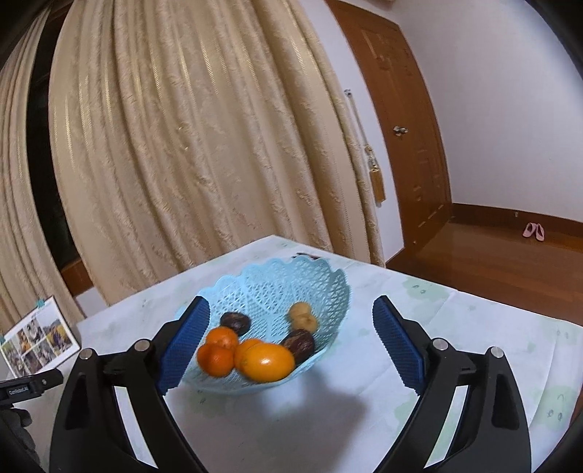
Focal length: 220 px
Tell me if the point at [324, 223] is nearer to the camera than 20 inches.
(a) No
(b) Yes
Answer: a
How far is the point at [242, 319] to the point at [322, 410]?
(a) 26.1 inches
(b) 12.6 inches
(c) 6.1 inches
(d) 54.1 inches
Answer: c
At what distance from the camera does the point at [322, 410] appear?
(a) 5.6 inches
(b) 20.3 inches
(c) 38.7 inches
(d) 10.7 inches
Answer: a
